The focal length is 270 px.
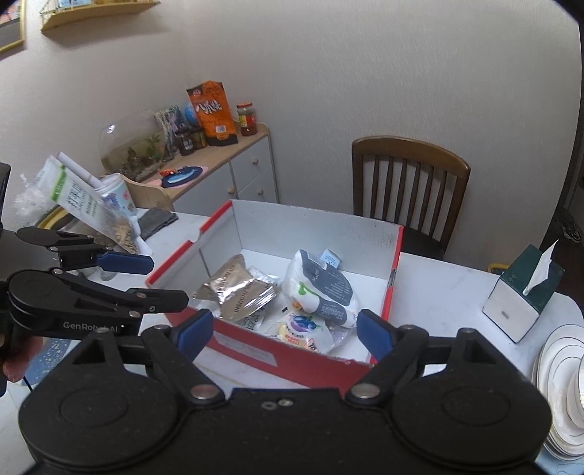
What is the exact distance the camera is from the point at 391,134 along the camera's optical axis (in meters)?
0.888

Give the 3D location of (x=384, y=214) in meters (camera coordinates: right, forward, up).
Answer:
(0.411, 1.091, 0.150)

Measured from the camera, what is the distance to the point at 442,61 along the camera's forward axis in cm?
62.9

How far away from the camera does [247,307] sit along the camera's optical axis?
338 millimetres

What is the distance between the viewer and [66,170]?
1.349 ft

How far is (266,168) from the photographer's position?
3.694ft

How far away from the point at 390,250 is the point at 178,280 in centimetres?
30.4

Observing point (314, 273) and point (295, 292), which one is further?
point (314, 273)

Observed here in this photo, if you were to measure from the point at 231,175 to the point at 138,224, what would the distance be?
0.389 meters

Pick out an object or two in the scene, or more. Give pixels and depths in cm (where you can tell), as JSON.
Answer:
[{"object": "silver foil snack bag", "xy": [237, 292], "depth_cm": 33.6}, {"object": "small blue carton", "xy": [330, 258]}, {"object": "red-edged white cardboard box", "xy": [292, 360], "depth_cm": 25.0}, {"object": "blueberry-print packet", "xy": [303, 325], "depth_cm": 30.9}, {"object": "tissue box", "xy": [522, 292]}]

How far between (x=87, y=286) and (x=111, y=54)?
0.967 meters

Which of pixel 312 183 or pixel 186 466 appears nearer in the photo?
pixel 186 466

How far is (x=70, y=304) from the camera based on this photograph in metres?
0.111

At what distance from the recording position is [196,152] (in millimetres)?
958

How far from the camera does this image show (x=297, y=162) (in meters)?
1.132

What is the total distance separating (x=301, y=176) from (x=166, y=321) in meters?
0.925

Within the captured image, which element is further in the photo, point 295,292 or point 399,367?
point 295,292

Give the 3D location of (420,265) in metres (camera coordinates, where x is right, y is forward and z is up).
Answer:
(0.230, 0.428, -0.027)
